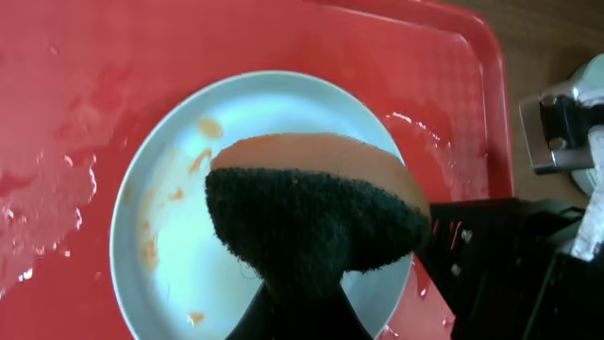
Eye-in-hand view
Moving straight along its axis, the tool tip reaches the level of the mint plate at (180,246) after six centimetres.
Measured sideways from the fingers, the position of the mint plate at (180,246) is seven centimetres to the left.
